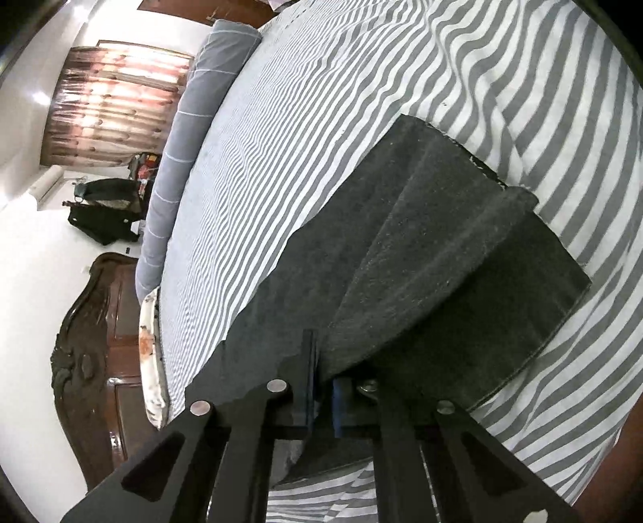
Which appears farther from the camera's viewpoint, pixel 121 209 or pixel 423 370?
pixel 121 209

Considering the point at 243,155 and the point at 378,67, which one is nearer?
the point at 378,67

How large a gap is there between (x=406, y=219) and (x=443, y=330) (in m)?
0.058

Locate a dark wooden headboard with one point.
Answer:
[93, 362]

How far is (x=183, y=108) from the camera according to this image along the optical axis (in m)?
0.699

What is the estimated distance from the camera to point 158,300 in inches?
42.30

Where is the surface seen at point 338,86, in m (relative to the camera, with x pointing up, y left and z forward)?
(0.192, -0.019, 0.202)

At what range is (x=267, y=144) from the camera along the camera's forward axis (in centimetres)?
30.1

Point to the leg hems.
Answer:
(554, 305)

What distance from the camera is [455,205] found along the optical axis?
0.104 m

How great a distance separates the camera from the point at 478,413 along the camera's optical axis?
0.298 feet

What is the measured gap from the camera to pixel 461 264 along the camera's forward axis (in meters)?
0.092

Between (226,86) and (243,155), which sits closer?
(243,155)

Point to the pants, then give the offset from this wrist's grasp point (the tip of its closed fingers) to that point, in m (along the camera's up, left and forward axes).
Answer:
(442, 250), offset (0.047, -0.055, -0.026)

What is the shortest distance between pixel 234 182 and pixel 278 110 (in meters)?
0.141

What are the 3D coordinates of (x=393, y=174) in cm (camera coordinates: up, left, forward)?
(6.1, -4.6, 14.2)

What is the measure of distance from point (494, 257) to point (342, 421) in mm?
89

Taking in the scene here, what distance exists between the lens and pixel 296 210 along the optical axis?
22.2 centimetres

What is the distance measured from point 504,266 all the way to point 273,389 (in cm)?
10.6

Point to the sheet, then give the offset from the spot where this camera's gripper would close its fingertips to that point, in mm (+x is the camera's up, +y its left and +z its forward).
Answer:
(321,100), offset (222, -1, 91)

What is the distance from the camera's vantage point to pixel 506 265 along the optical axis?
8.6 cm
